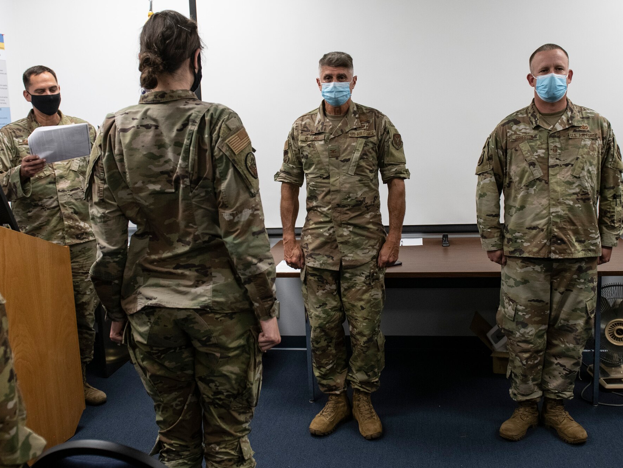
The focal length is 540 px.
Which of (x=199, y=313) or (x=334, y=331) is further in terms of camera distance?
(x=334, y=331)

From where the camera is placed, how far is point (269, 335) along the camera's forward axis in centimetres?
155

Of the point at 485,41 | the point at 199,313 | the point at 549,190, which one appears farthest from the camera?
the point at 485,41

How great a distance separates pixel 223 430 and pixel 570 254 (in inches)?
62.5

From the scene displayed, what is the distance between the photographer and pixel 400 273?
2688 millimetres

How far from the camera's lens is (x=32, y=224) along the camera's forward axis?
2896mm

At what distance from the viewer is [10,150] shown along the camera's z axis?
290 cm

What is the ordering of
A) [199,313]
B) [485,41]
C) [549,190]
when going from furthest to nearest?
[485,41], [549,190], [199,313]

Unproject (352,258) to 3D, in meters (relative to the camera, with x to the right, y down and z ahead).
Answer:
(0.19, 0.11, 2.46)

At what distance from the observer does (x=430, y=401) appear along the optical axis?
2870mm

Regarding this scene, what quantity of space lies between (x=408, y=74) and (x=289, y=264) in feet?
4.95

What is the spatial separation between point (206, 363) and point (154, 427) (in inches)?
54.3

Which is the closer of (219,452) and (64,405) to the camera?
(219,452)

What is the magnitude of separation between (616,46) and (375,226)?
1.89 meters

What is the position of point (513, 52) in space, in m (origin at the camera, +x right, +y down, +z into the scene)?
(1.21, -1.08, 3.19)

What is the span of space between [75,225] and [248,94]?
1357 millimetres

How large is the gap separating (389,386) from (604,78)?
2184 mm

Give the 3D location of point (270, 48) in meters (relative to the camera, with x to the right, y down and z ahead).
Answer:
(-0.26, -1.18, 3.46)

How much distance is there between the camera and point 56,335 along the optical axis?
253cm

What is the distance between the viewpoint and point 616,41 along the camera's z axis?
10.1ft

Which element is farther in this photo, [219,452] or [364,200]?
[364,200]

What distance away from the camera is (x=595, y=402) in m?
2.71

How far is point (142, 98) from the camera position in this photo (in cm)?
151
